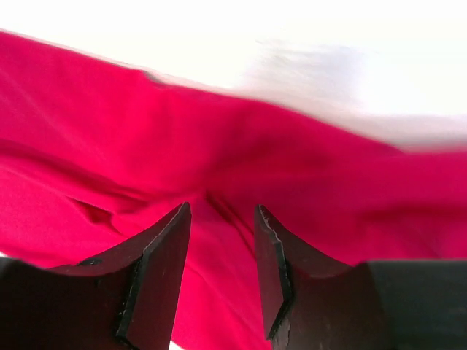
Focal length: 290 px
TCP lateral offset to the red cloth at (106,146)	0.080 m left
the red cloth depth along approach from the gripper tips	0.056 m
